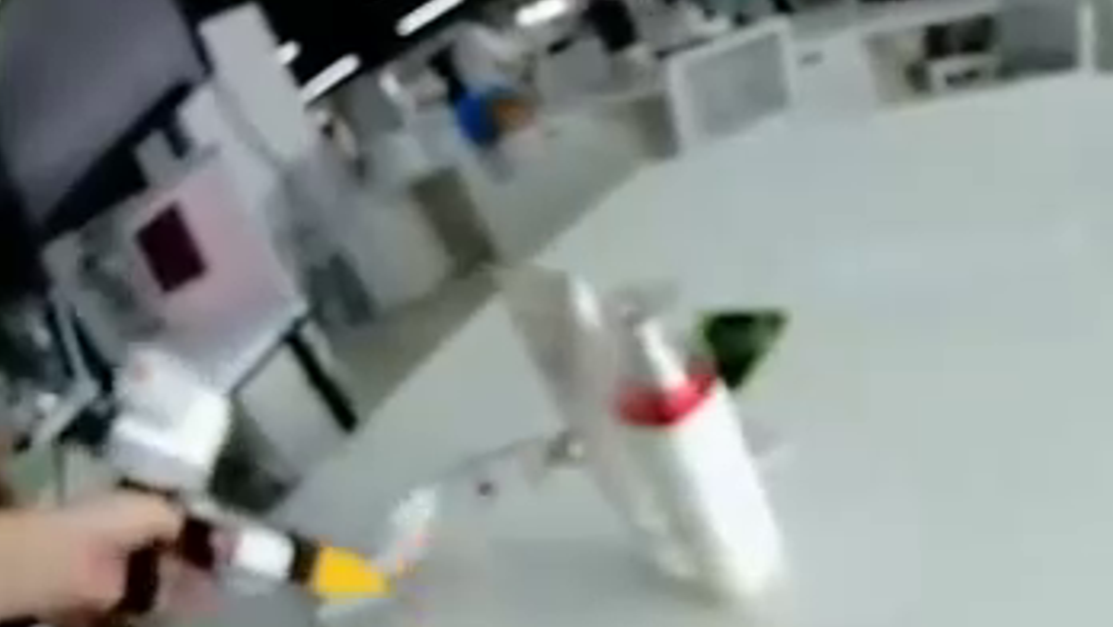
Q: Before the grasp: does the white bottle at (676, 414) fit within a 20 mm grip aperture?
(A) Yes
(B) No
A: B
